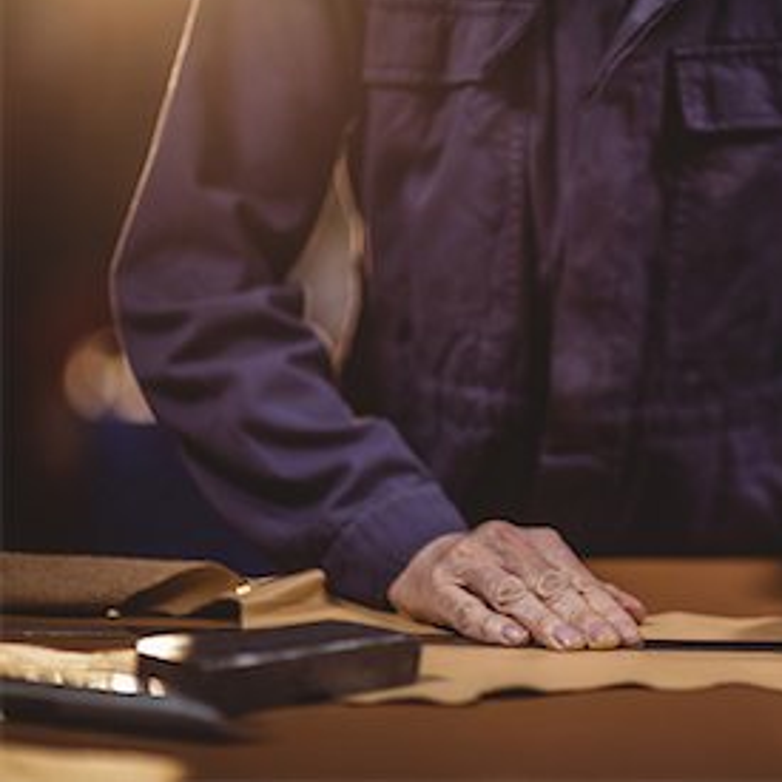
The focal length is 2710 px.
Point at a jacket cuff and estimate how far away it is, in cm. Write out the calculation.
Position in the image: (388, 544)
Endpoints: (331, 590), (447, 499)
Apparent span = sqrt((447 - 331)^2 + (590 - 499)^2) = 147 px
True span: about 8.4 cm
Distance from the camera = focal length * true span / apparent span = 2710 * 8.4 / 147 = 154.9 cm
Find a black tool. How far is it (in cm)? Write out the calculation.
Position in the image: (280, 663)
Endpoints: (137, 666), (416, 658)
Apparent span = sqrt((416 - 137)^2 + (666 - 658)^2) = 279 px
True span: about 12.7 cm
Distance from the camera = focal length * true span / apparent span = 2710 * 12.7 / 279 = 123.4 cm
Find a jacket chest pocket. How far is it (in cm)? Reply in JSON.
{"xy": [445, 163], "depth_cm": 167.0}
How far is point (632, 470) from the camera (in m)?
1.70
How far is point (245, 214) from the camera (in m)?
1.67
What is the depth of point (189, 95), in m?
1.67
